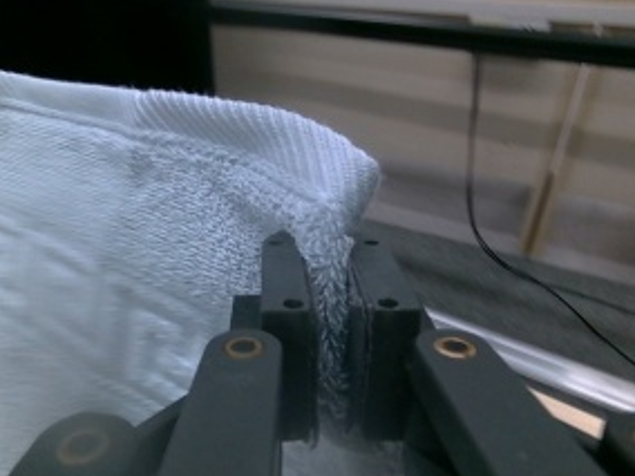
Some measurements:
Input: please estimate depth for the surface at (204, 220)
I need it in m. Digits only.
Output: 0.13
Input: How much is the distance from the surface at (204, 220) to the surface at (443, 307) (m)? Digits only.
Output: 1.30
Input: Estimate the distance between the camera and the surface at (345, 94). I need it in m. Digits only.
Output: 1.44
Input: Tell me if the surface at (441, 182) is beyond 0.7 meters from the camera.
Output: yes
